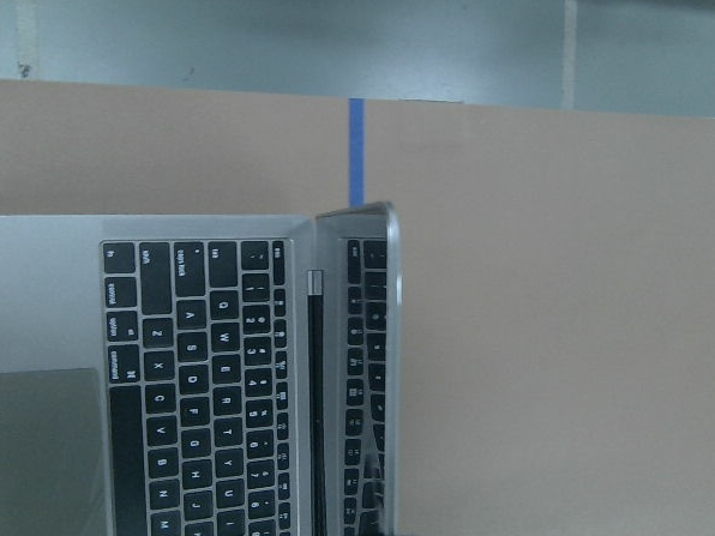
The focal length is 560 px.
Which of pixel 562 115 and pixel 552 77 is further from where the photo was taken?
pixel 552 77

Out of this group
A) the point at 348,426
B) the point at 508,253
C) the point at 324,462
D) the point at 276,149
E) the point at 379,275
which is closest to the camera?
the point at 379,275

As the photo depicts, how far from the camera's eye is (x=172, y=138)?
1.106 feet

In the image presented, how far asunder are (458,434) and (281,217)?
0.22 meters

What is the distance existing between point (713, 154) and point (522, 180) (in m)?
0.18

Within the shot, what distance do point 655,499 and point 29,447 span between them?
46.3 cm

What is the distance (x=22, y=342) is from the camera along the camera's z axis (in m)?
0.26

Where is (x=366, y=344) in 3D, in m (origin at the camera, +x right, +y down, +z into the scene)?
(0.004, 0.031, 0.228)

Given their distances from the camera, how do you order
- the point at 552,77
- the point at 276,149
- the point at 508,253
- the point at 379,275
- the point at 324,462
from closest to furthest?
the point at 379,275
the point at 324,462
the point at 276,149
the point at 508,253
the point at 552,77

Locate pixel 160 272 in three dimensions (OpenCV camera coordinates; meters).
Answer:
(-0.099, 0.002, 0.279)

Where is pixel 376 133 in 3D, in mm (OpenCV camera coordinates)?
(12, -90, 374)

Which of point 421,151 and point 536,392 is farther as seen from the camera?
point 536,392

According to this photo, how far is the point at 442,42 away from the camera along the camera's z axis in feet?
4.23

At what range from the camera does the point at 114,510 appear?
11.28 inches

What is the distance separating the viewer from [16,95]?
1.021ft

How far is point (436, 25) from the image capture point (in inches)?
50.51

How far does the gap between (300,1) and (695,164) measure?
95.2cm

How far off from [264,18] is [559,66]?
28.91 inches

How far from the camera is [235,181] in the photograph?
1.147 ft

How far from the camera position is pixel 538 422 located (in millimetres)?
425

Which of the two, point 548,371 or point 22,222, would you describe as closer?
point 22,222

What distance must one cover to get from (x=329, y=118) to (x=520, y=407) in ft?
0.83

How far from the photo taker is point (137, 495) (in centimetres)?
28.9
